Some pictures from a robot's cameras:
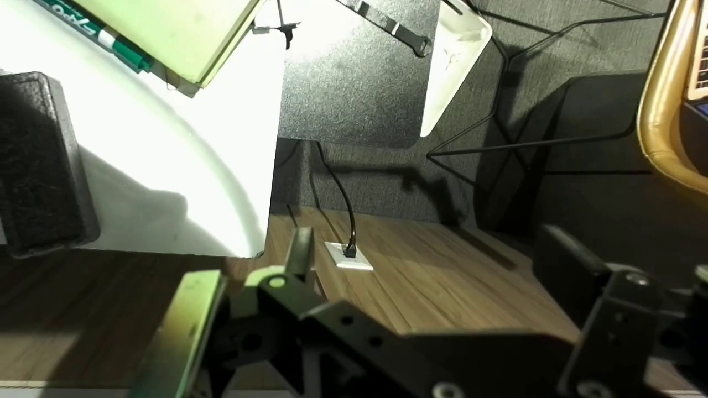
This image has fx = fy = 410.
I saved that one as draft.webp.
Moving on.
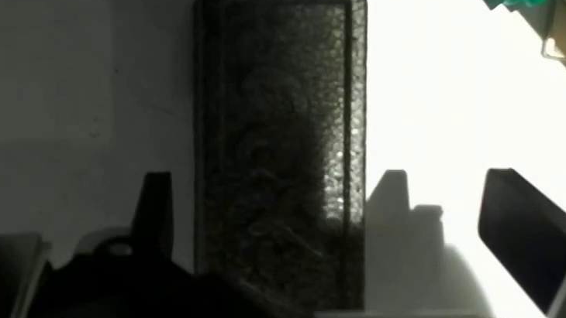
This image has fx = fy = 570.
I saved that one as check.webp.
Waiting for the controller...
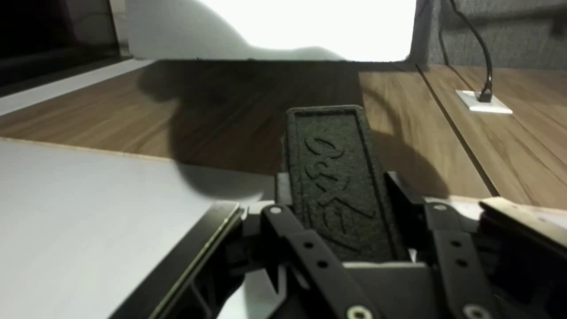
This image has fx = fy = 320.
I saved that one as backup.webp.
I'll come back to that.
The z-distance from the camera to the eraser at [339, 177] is 156 mm.
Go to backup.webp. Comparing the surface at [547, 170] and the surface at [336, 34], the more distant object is the surface at [547, 170].
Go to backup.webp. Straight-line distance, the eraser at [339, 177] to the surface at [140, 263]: 246 mm.
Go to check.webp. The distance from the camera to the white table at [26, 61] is 181 mm.
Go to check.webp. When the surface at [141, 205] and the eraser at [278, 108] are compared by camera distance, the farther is the eraser at [278, 108].
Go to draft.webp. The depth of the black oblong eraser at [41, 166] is 282 mm.
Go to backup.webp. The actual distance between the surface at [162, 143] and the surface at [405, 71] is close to 847 mm.
